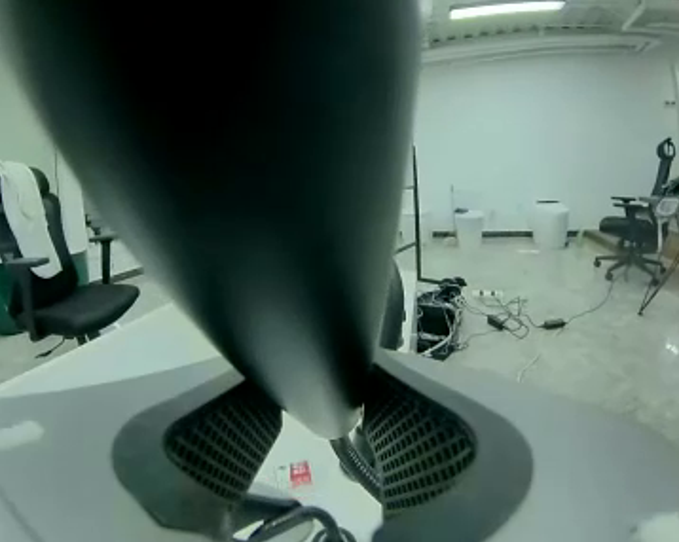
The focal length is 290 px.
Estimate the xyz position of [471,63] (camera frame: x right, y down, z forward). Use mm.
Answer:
(1777, -2626, 2933)

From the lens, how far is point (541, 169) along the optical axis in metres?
3.041

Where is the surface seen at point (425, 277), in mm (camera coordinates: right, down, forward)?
(762, 71, 2511)

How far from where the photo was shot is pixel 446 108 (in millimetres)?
3266

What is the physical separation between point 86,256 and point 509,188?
470.5 cm

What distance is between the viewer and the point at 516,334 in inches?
58.79

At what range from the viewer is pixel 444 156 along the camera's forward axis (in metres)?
3.487

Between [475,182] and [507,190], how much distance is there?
0.430 m

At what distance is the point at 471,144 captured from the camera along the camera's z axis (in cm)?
330.1

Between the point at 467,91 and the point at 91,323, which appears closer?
the point at 91,323

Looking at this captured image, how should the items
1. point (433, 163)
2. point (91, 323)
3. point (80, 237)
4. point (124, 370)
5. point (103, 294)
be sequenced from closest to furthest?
point (124, 370) < point (91, 323) < point (103, 294) < point (80, 237) < point (433, 163)

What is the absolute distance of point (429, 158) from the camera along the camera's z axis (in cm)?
357.3

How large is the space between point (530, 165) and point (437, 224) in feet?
4.744

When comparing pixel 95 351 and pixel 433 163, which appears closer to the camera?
pixel 95 351

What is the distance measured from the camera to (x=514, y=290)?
202.7 centimetres

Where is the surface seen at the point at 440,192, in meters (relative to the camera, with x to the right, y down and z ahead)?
(1.385, -1.031, 3.657)

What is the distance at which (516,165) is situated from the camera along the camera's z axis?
10.359ft

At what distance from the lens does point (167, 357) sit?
63.6 centimetres

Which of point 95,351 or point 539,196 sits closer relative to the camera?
point 95,351

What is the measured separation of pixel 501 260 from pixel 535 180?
138.5 centimetres

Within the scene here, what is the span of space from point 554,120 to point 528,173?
0.766 metres

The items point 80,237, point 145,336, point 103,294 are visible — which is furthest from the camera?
point 80,237

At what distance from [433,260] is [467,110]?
2060 millimetres
